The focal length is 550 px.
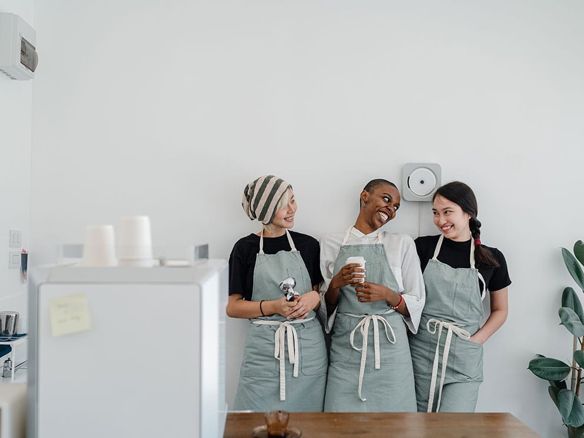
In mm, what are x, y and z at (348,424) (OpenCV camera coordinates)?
(186, 672, 1787)

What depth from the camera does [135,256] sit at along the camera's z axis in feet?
4.33

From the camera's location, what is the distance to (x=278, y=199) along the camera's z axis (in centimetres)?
256

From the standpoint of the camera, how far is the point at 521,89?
289cm

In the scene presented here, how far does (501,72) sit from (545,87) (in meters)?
0.25

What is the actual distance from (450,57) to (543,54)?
503 millimetres

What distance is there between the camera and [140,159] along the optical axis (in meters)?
2.80

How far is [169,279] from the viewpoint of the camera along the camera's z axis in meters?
1.25

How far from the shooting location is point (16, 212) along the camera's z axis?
263cm

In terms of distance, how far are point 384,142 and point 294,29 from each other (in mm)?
747

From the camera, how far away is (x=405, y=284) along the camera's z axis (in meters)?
2.66

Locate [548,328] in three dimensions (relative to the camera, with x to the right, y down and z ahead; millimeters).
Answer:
(1352, 574, 2877)

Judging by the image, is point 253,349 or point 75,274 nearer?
point 75,274

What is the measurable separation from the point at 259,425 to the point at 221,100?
1681 millimetres

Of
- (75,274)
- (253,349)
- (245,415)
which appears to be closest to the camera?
(75,274)

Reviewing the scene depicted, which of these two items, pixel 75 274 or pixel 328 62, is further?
pixel 328 62

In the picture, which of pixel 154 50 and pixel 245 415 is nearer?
pixel 245 415

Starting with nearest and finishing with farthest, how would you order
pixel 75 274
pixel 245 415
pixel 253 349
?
pixel 75 274
pixel 245 415
pixel 253 349

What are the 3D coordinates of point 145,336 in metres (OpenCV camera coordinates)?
(-0.34, 0.27, 1.25)

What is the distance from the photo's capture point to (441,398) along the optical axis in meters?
2.62

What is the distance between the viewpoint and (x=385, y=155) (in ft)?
9.36

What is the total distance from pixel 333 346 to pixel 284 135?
1092 mm

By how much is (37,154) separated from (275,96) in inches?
49.0
